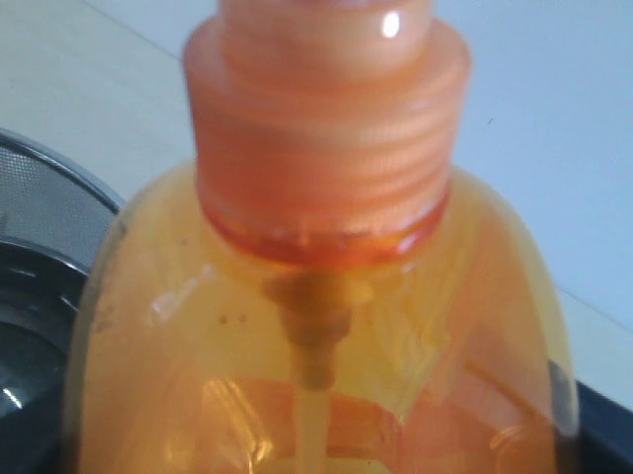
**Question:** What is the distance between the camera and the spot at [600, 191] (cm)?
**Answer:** 35.1

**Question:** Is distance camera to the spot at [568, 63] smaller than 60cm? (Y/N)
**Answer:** Y

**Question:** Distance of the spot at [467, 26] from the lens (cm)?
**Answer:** 33.2

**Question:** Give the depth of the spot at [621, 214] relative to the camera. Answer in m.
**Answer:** 0.355

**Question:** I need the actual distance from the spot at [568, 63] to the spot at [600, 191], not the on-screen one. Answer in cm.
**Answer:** 9.8

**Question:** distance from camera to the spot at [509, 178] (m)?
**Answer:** 0.378

